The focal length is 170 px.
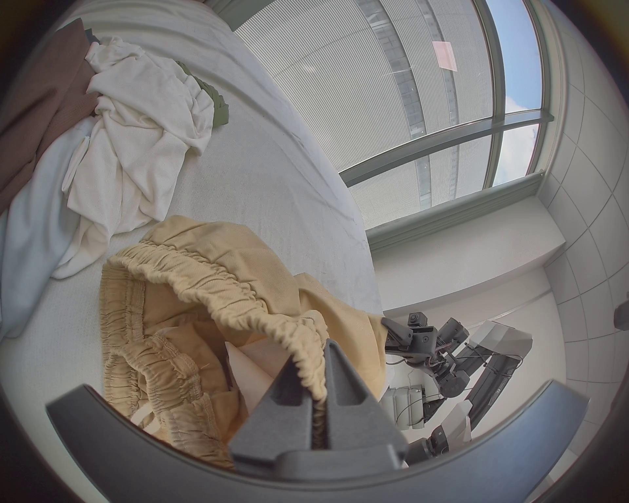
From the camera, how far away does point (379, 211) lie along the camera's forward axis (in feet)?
5.654

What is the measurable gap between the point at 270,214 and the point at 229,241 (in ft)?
0.714

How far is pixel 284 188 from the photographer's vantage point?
1.298 ft

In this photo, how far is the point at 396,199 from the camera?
61.99 inches

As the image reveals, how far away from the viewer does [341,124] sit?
3.413 ft

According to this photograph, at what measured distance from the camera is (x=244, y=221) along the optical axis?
25.2 cm

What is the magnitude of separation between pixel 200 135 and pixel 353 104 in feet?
3.920

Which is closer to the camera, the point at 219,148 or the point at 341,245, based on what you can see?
the point at 219,148

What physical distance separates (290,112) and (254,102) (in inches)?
15.17

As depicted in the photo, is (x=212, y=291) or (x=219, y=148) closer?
(x=212, y=291)

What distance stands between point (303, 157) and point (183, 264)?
62.4 cm

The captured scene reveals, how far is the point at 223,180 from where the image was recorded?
23.2 centimetres

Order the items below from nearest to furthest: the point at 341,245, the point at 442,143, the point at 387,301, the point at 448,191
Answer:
the point at 341,245, the point at 442,143, the point at 448,191, the point at 387,301

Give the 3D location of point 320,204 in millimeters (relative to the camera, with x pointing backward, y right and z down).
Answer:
(-585, 19, -166)

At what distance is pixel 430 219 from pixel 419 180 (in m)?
0.464

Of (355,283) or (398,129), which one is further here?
(398,129)

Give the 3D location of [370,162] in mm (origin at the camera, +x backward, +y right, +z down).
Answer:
(-1292, 463, -751)

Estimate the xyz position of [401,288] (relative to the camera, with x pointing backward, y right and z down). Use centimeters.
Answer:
(-184.5, 101.2, 43.3)

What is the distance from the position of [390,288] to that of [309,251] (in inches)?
71.20

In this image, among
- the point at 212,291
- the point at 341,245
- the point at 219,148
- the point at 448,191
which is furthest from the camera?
the point at 448,191

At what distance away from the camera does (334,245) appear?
22.75 inches

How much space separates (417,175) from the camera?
1.330 meters

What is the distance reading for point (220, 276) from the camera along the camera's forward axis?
0.299 feet
